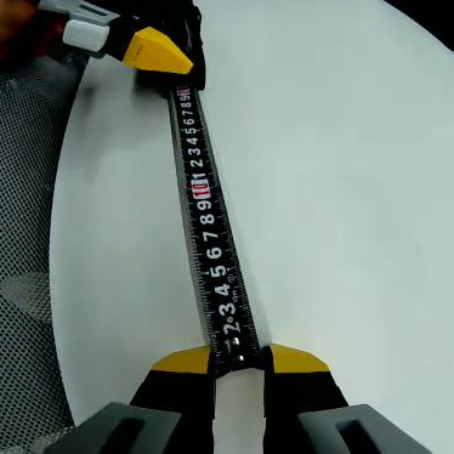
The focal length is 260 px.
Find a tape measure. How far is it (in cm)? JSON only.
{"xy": [226, 311], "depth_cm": 11.3}
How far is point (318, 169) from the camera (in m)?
0.165
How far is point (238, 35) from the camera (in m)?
0.235
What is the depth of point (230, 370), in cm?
10.0
